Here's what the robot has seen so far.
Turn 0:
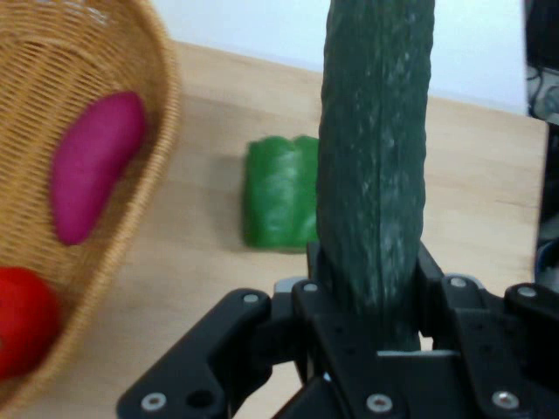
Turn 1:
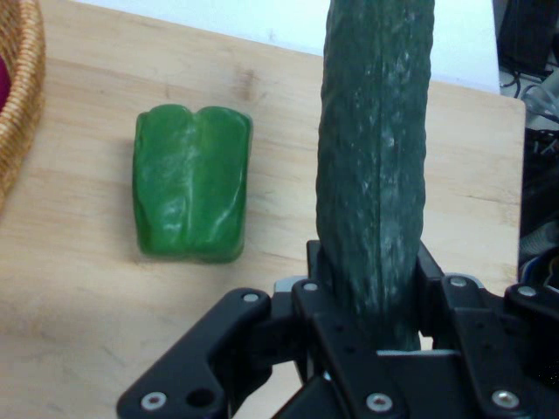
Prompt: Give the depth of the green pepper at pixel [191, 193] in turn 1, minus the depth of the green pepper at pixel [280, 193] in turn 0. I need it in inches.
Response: -3.4 inches

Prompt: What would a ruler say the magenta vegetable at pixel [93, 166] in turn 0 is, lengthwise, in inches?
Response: 4.2 inches

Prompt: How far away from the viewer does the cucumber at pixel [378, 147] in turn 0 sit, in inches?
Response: 6.3 inches

